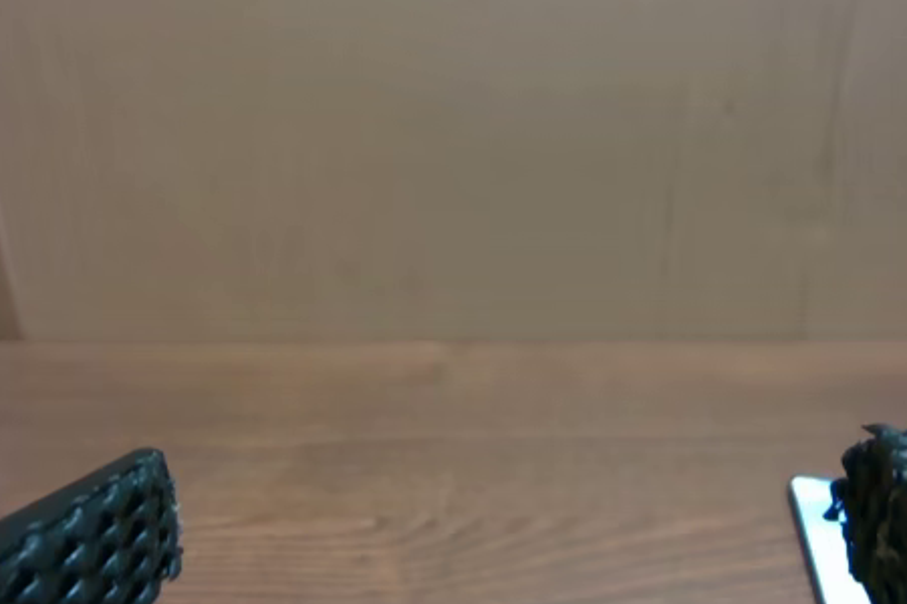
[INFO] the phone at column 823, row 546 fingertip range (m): 0.393
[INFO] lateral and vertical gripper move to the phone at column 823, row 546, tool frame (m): 0.204 to the right; 0.265 down
